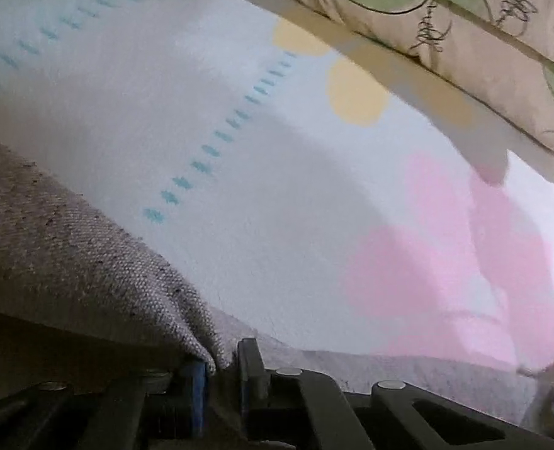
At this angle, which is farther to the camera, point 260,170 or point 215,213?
point 260,170

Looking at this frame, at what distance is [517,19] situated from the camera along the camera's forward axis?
383 mm

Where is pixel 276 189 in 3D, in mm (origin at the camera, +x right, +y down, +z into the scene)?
(0, -22, 297)

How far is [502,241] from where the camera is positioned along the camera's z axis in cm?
37.5

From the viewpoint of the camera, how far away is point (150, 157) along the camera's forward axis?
0.271 m

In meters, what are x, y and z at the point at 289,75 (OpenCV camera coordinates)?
(0.012, -0.123, 0.374)

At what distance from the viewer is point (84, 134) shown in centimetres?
26.0

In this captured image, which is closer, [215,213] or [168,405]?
[168,405]

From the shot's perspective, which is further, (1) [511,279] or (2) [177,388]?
(1) [511,279]

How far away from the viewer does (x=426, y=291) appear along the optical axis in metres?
0.303

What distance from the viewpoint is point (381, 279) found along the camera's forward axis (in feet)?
0.957

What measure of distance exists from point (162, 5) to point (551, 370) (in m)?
0.440

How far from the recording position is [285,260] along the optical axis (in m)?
0.270

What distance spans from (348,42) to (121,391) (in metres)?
0.435

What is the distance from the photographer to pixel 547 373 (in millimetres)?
314

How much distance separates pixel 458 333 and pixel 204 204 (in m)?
0.186

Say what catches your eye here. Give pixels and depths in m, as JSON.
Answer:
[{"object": "bed sheet", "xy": [167, 88], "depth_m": 0.310}]

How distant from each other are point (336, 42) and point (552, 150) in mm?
335
